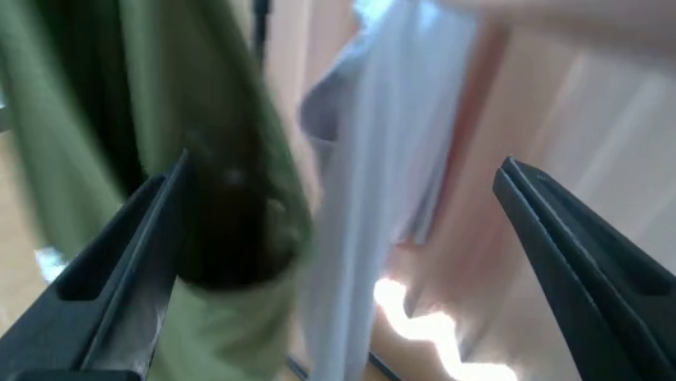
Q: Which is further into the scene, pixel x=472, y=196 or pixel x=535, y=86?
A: Of the pair pixel x=472, y=196 and pixel x=535, y=86, the one farther out is pixel x=472, y=196.
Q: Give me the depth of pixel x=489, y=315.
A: The z-distance from the camera to pixel x=489, y=315 is 93.2 cm.
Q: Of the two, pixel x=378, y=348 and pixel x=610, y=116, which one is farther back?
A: Of pixel x=378, y=348 and pixel x=610, y=116, the one sitting further away is pixel x=378, y=348.
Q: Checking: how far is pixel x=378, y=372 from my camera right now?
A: The range from the camera to pixel x=378, y=372 is 100.9 cm.
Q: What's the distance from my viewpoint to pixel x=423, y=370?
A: Pixel x=423, y=370 appears at a camera distance of 101.5 cm.
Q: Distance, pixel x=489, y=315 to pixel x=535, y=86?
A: Measured in 3D, the distance from pixel x=489, y=315 to pixel x=535, y=86 is 54.1 cm.
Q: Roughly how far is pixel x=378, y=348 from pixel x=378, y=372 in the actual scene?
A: distance from pixel x=378, y=348 to pixel x=378, y=372 is roughly 5.8 cm
